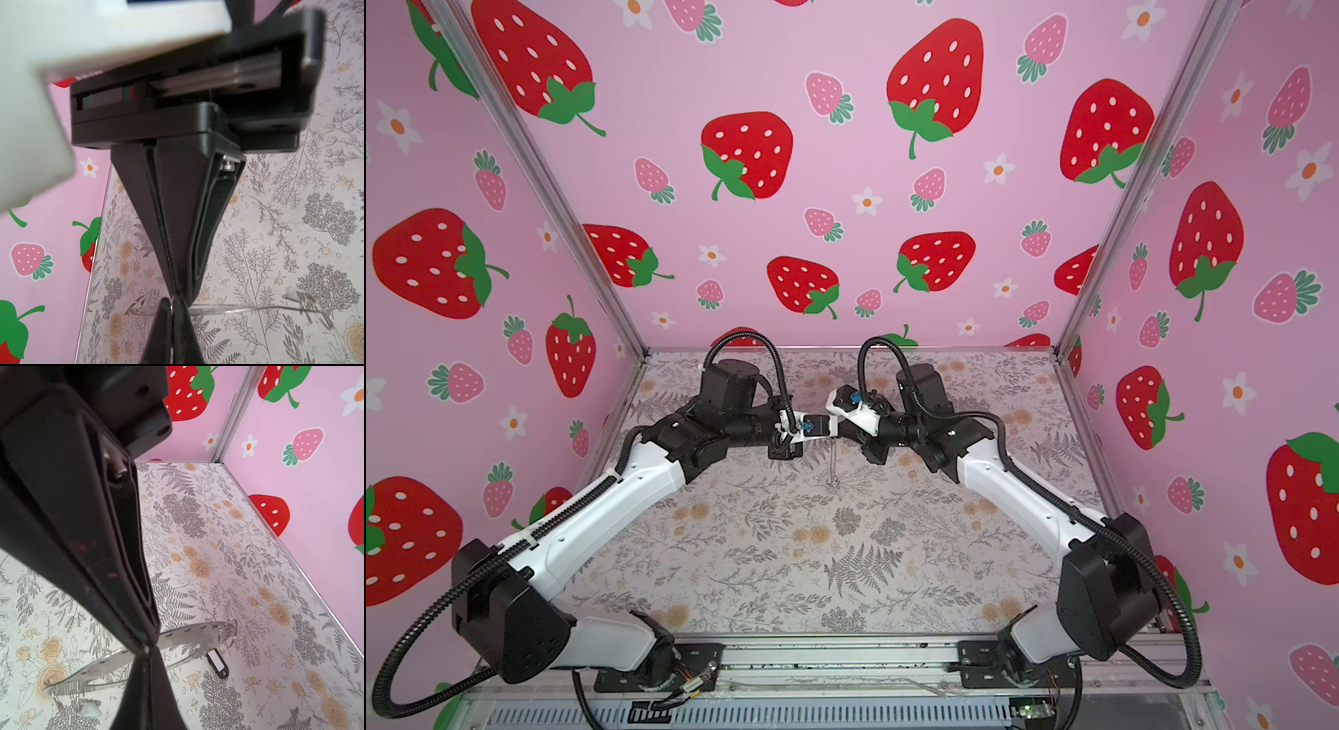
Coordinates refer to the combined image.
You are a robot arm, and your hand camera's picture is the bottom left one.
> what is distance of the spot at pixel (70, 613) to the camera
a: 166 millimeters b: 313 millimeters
b: 313 millimeters
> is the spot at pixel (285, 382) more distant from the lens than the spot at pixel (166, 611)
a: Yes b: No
a: Yes
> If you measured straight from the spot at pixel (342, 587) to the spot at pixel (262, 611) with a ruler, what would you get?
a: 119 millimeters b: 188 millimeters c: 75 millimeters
b: 188 millimeters
